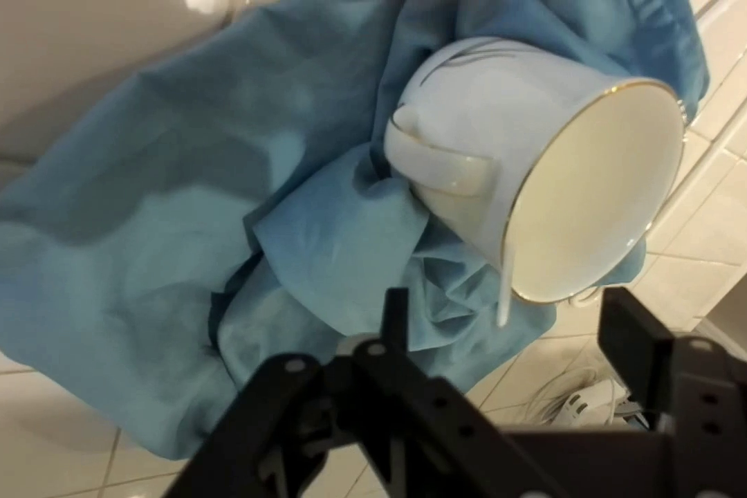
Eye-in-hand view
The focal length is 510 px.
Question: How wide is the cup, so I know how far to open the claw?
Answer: 3.1 inches wide.

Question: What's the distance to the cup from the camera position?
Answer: Close to 6.9 inches.

